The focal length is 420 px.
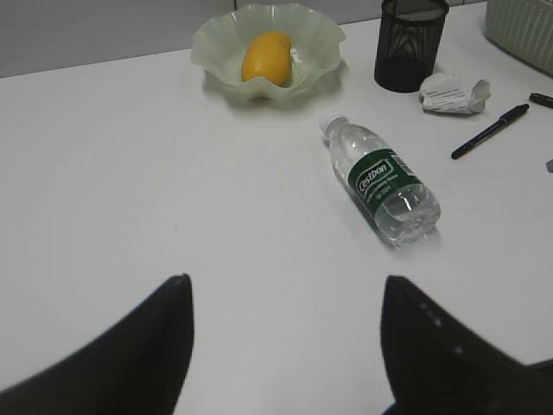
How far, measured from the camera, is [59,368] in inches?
2.93

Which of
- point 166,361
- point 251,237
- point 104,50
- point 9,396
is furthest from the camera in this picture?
point 104,50

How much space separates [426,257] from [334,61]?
11.36 inches

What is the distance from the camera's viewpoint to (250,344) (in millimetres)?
360

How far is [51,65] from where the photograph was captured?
0.660m

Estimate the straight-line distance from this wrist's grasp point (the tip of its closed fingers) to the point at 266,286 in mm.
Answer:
281

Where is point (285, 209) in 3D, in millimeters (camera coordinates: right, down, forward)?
(10, 18, 456)

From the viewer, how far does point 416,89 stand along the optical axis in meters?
0.579

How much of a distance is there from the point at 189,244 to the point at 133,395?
14.16 inches

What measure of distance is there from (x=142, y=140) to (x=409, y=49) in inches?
14.13

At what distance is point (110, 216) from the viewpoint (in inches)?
18.20

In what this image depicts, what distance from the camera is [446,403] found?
3.09 inches

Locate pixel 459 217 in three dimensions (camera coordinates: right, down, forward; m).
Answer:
(0.186, 0.025, 0.437)

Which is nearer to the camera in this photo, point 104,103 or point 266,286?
point 266,286

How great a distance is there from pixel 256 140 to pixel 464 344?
0.464m

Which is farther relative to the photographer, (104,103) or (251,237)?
(104,103)

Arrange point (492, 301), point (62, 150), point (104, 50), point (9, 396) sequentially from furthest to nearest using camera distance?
1. point (104, 50)
2. point (62, 150)
3. point (492, 301)
4. point (9, 396)

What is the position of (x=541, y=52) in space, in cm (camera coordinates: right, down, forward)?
(35.5, -18.9, 57.4)

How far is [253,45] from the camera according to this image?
0.593 metres

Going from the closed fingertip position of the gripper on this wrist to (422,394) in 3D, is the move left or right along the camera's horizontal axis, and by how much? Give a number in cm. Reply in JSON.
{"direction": "right", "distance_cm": 2.9}

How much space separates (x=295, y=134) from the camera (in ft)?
1.759

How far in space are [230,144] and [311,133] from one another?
0.103m

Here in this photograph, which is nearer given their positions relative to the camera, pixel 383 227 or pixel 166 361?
pixel 166 361

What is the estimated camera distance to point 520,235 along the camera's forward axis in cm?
41.8

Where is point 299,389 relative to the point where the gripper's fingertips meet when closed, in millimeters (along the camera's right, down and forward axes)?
(16, 121, 214)

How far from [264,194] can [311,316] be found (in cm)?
15.0

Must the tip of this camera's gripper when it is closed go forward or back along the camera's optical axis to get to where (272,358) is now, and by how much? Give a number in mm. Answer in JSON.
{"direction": "forward", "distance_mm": 231}
